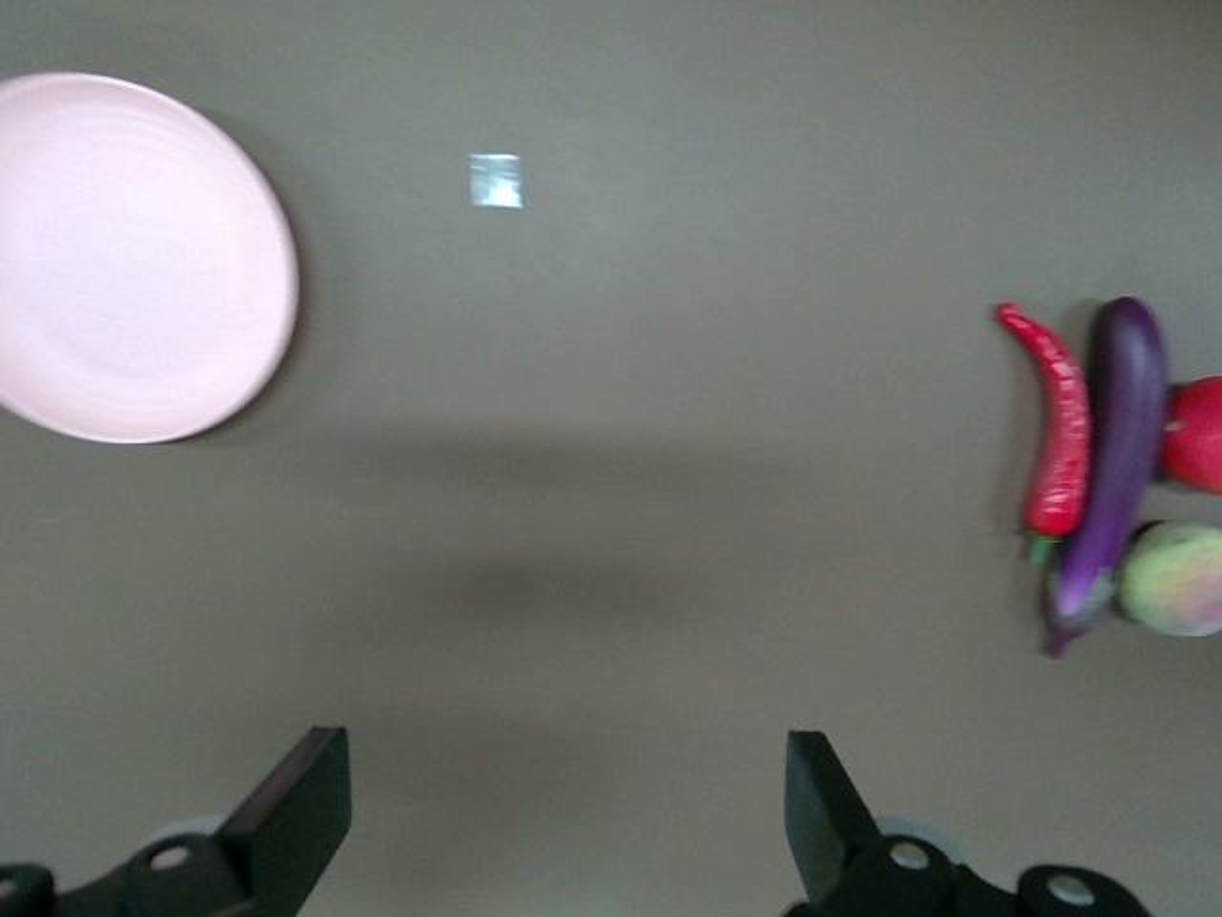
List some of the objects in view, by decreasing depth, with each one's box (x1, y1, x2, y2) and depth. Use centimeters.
- red chili pepper: [997, 304, 1092, 560], 49.5 cm
- green purple round vegetable: [1117, 522, 1222, 636], 48.5 cm
- purple eggplant: [1046, 298, 1169, 657], 47.2 cm
- small silver square sticker: [470, 153, 523, 208], 44.1 cm
- pink plate: [0, 75, 298, 443], 43.2 cm

